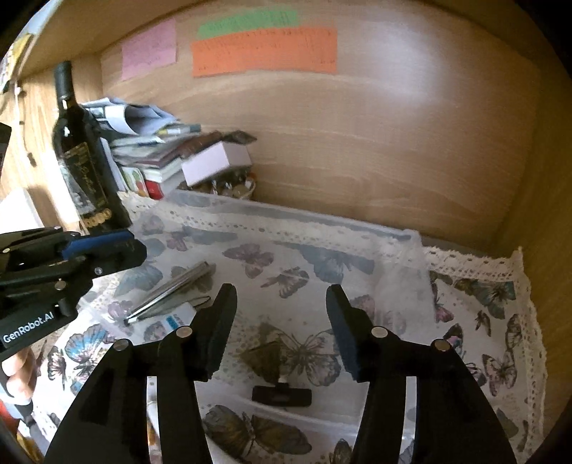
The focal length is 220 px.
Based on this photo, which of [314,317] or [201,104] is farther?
[201,104]

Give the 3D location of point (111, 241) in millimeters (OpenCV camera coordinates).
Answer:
(-115, 3, 118)

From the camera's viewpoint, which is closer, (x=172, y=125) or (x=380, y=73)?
(x=380, y=73)

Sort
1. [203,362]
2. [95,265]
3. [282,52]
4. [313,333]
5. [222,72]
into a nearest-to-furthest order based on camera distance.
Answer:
1. [203,362]
2. [95,265]
3. [313,333]
4. [282,52]
5. [222,72]

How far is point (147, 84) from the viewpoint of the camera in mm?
262

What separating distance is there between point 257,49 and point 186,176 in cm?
19.6

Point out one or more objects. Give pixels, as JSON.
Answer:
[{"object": "butterfly-print cloth", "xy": [493, 321]}, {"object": "clear plastic box", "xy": [393, 236]}, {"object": "dark wine bottle", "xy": [86, 157]}]

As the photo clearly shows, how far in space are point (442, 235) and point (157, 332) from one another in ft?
1.314

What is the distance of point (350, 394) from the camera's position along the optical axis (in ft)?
0.434

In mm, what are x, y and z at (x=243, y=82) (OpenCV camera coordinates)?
(-49, -206, 241)

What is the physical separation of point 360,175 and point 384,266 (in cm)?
12.8

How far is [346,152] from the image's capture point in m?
0.267

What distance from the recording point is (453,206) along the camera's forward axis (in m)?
0.251

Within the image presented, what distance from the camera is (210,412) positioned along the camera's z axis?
0.120 m

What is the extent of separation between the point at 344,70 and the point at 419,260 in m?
0.224

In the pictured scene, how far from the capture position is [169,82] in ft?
0.840

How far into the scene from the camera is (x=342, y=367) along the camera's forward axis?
0.493ft

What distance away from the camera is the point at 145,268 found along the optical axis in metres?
0.222
